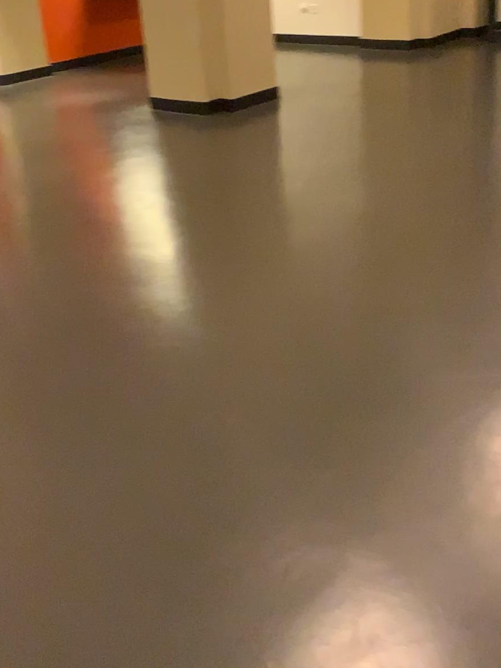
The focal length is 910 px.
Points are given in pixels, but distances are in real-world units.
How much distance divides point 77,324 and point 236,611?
1603 millimetres

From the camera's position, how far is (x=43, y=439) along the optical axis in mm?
2625

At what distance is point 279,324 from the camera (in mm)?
3191

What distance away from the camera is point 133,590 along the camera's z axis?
2.04 meters

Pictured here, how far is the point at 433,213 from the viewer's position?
4070 mm

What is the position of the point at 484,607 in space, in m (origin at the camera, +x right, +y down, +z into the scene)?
(0.48, 0.56, 1.90)

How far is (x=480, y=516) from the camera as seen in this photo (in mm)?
2162

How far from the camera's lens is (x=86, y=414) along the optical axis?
2735 mm

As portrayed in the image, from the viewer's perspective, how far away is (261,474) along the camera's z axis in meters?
2.40

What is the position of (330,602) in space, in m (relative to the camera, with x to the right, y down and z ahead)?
(0.17, 0.56, 1.95)

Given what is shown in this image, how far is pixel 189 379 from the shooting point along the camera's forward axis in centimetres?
288

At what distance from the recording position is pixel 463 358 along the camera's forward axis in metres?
2.85

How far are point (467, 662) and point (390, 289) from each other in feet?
5.84

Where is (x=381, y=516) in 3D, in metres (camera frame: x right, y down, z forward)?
(0.31, 0.43, 2.20)
